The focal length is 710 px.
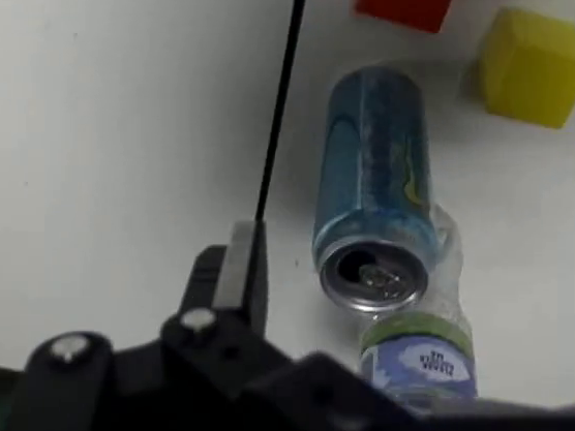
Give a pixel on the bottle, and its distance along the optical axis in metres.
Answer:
(424, 367), 0.405 metres

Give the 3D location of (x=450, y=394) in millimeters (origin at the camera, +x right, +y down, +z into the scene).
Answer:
(90, 98, 397)

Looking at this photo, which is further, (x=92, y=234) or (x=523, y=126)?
(x=92, y=234)

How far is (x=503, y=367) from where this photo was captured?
646 millimetres

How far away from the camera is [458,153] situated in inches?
19.69

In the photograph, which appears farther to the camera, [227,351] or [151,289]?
[151,289]

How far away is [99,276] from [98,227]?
0.058 m

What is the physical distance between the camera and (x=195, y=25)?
0.456 m

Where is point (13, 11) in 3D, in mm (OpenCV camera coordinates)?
(-180, -135, 464)

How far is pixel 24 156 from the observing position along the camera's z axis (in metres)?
0.545

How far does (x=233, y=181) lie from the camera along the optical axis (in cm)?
53.9

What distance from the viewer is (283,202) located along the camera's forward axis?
1.797 feet

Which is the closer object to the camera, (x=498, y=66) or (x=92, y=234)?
(x=498, y=66)

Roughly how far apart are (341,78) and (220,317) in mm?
364

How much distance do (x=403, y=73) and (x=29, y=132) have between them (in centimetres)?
27.8

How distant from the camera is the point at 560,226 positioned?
1.753 ft

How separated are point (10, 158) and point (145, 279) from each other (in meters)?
0.151

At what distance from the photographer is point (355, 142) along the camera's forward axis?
1.294 feet
